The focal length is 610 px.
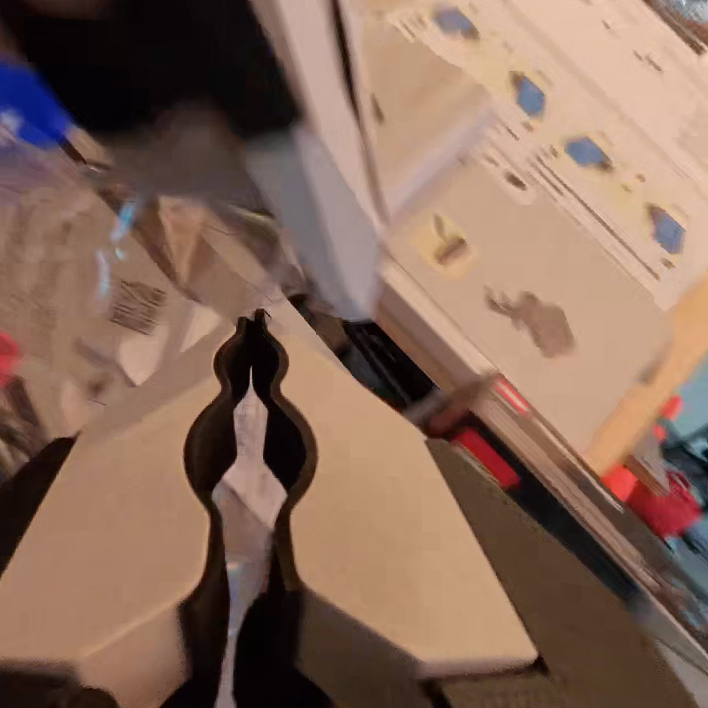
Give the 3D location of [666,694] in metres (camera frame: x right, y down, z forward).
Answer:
(0.030, 0.034, 0.066)

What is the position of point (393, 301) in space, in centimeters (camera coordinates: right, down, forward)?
(2.0, -3.1, 38.0)

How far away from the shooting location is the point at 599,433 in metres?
0.40

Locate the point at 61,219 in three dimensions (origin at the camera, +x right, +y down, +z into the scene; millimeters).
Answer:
(-95, -43, 183)

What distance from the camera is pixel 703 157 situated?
51.3 cm

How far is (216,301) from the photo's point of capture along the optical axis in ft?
0.66

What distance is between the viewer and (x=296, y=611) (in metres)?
0.07

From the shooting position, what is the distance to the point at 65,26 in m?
0.10

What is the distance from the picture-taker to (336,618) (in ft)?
0.22

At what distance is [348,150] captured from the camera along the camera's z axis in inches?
4.96

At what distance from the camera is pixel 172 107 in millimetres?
109

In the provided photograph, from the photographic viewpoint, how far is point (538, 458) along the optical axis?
0.29m
